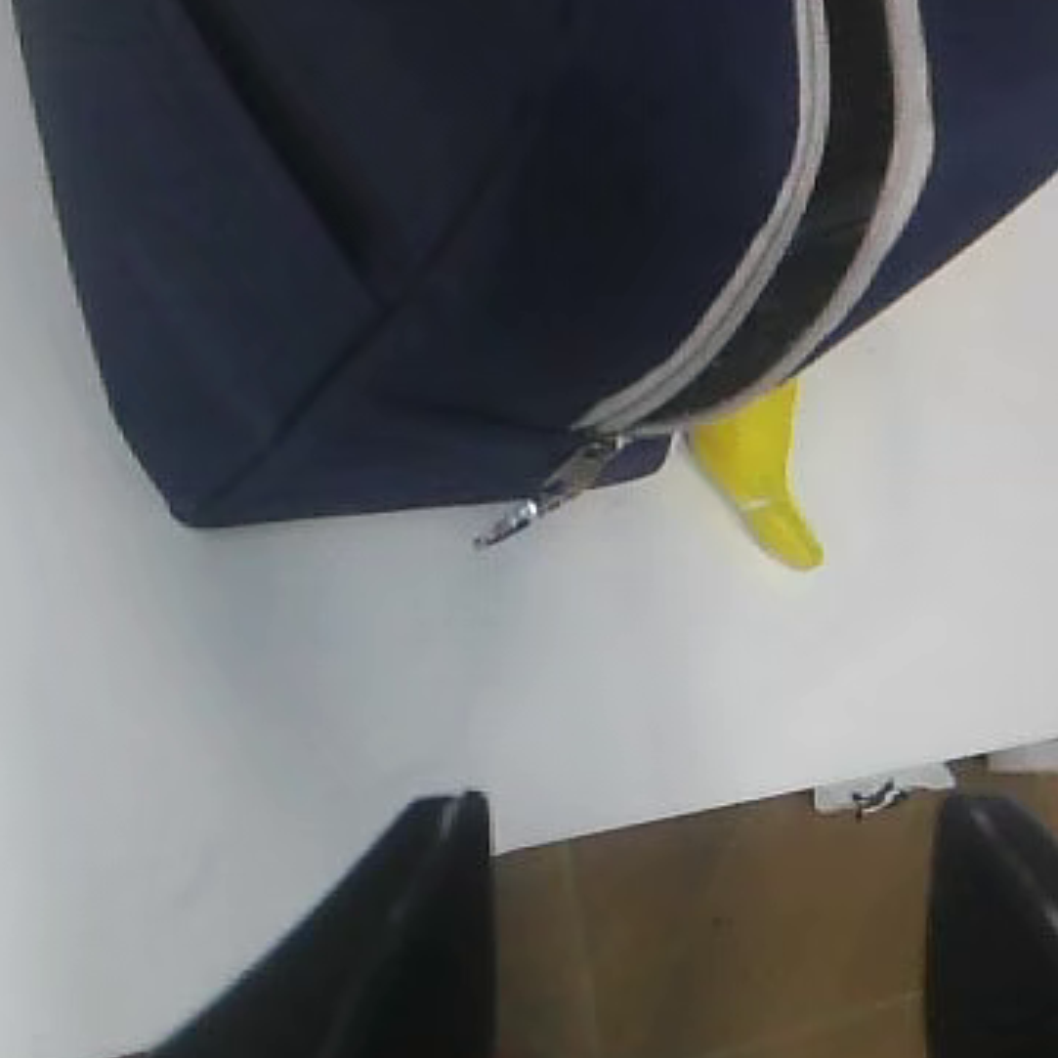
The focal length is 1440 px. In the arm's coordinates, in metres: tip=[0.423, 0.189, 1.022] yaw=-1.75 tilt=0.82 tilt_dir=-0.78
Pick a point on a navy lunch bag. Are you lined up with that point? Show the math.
Navy lunch bag: pixel (470, 177)
Spot straight below the gripper: (122, 910)
Gap right in the picture ≈ 0.008 m
Gap up in the picture ≈ 0.109 m
Picture right, in the arm's axes = (cos(yaw), sin(yaw)) = (cos(-1.75), sin(-1.75)) = (-0.178, -0.984)
Picture up, in the arm's axes = (-sin(yaw), cos(yaw)) = (0.984, -0.178)
Move = gap right × picture right + gap up × picture up = 0.008 × (-0.178, -0.984) + 0.109 × (0.984, -0.178) = (0.106, -0.027) m
New position = tip + move = (0.423, 0.189) + (0.106, -0.027) = (0.529, 0.162) m
Length of the move = √(0.106² + (-0.027)²) = 0.109 m
Lined up (within 0.02 m)? 0.109 ≥ 0.02, so no
